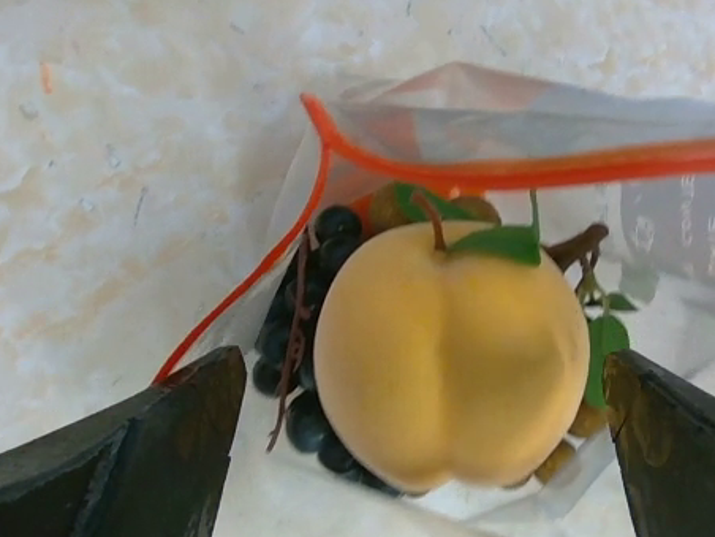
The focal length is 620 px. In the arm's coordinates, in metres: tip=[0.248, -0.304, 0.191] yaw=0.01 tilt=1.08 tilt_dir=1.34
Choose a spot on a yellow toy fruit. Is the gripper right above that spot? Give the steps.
Yellow toy fruit: at (453, 355)
Where the gripper would land: (382, 369)
Error right in the picture ~ 0.019 m
Error up in the picture ~ 0.004 m
Picture right, in the arm's axes = (cos(yaw), sin(yaw)) = (cos(0.01), sin(0.01)) = (1.000, 0.010)
Picture up, in the arm's axes = (-sin(yaw), cos(yaw)) = (-0.010, 1.000)
Move = error right * picture right + error up * picture up = 0.019 * (1.000, 0.010) + 0.004 * (-0.010, 1.000) = (0.019, 0.004) m
Goal = tip + move = (0.248, -0.304) + (0.019, 0.004) = (0.267, -0.300) m
Length of the move = sqrt(0.019**2 + 0.004**2) = 0.019 m
Lined up (within 0.02 m)? 0.019 < 0.02, so yes
